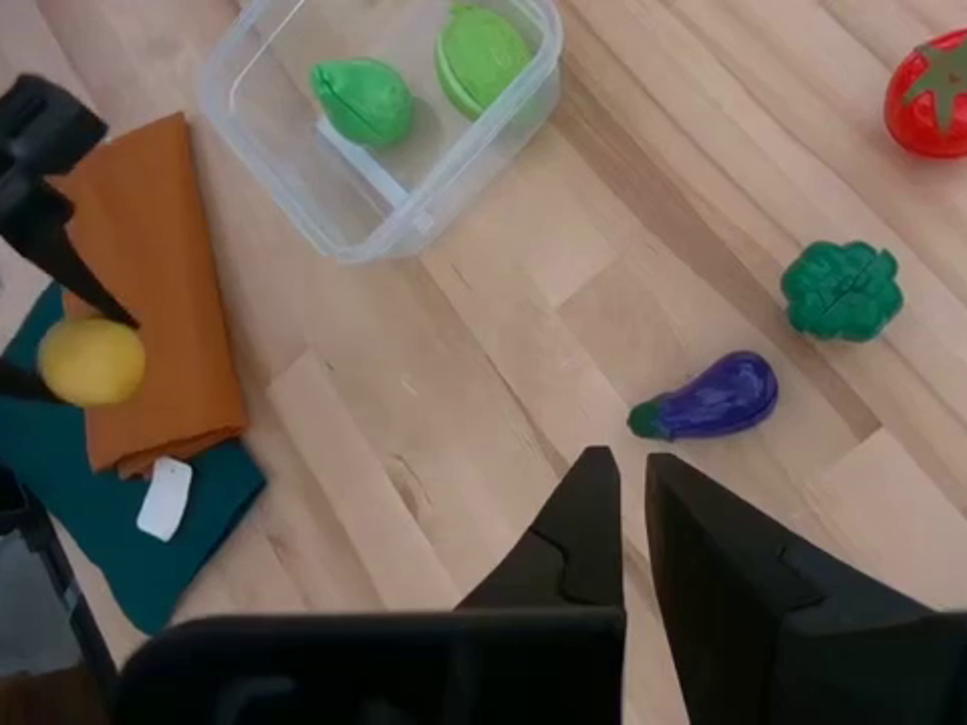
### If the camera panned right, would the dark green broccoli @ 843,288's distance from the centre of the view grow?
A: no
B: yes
A

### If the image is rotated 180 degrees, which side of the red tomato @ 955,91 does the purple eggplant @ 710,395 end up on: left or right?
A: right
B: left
A

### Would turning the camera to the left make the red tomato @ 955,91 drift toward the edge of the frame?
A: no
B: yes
B

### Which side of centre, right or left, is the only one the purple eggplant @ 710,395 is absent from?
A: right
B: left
B

